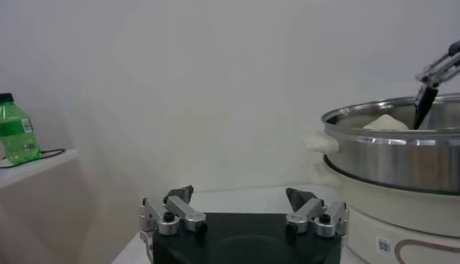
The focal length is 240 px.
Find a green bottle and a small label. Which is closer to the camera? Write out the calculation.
Green bottle: at (18, 139), depth ~ 56.6 cm
Small label: at (384, 244), depth ~ 31.0 cm
Comparison: 31.0 < 56.6
Closer to the camera: small label
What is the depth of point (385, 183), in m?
0.290
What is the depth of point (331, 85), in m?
0.598
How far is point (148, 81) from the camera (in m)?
0.680
